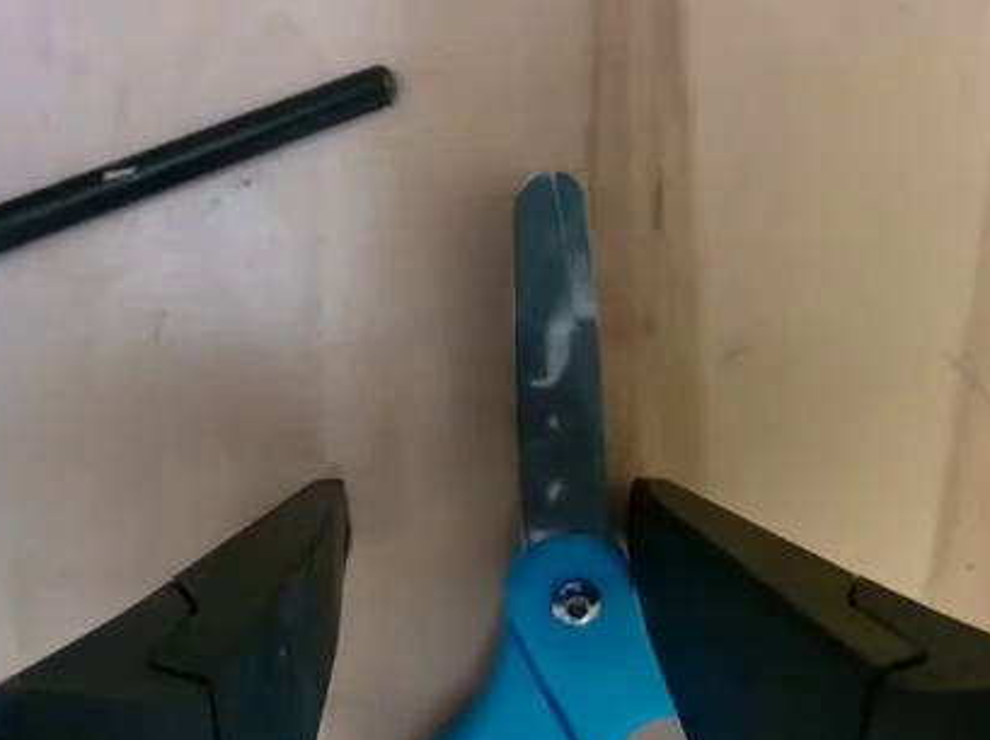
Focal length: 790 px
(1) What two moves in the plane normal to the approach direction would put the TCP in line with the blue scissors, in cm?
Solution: Translate 0.7 centimetres right and 2.2 centimetres down.
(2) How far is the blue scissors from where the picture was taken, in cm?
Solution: Estimated at 10.6 centimetres.
